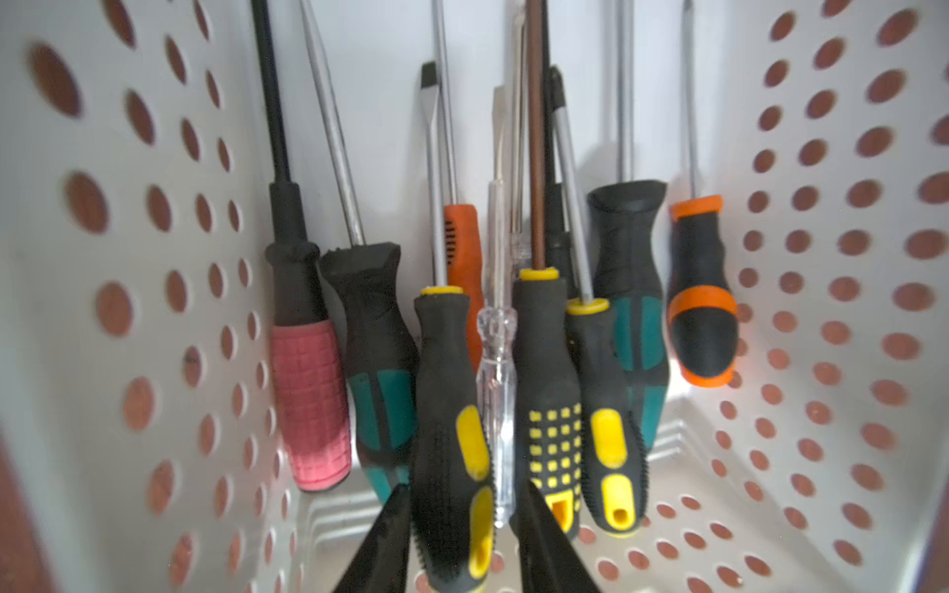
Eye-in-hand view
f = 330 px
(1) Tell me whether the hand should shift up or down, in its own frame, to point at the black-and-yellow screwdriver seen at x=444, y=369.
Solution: up
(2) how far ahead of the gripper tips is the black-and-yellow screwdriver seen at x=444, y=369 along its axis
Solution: 2.2 cm
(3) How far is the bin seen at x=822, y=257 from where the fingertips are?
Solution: 14.5 cm
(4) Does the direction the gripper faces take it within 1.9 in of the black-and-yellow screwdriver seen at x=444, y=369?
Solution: yes
